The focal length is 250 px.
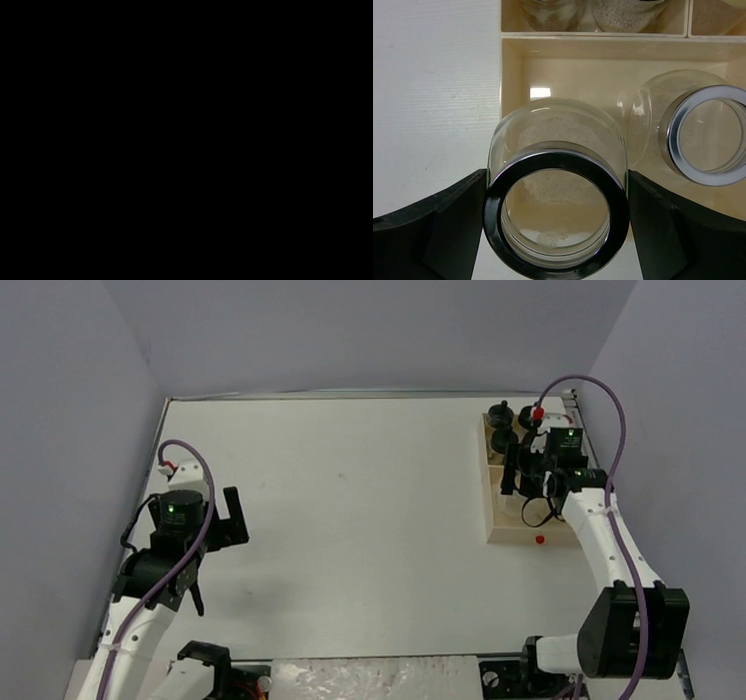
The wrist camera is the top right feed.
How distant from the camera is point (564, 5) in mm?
197

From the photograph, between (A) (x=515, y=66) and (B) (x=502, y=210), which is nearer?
(B) (x=502, y=210)

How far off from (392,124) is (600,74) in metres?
0.241

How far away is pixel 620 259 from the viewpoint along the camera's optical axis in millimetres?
289

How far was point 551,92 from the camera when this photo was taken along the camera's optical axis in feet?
0.892

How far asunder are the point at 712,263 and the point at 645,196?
0.049 metres

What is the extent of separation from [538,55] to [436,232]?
0.690ft

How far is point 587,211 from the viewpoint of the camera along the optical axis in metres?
0.130

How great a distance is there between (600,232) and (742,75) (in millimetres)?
219

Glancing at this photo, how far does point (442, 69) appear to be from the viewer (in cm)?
27.6

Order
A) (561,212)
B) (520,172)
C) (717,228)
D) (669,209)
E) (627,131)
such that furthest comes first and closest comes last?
(627,131), (561,212), (520,172), (669,209), (717,228)

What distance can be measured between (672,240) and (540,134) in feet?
0.257

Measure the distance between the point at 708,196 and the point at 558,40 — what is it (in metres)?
0.229

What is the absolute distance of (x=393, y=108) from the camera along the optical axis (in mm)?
282

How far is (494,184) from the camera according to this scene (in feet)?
0.357

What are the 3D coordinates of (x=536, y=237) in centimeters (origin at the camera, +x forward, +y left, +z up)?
(12.5, 1.1, -4.8)

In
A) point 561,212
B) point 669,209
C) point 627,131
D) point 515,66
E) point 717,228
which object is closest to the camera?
point 717,228

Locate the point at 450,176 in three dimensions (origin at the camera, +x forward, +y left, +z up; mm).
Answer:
(287, 125, -42)

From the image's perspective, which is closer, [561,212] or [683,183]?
[561,212]

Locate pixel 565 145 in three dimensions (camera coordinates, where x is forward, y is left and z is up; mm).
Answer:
(110, -3, -2)

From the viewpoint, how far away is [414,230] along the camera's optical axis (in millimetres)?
73

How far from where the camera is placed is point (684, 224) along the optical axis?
76mm
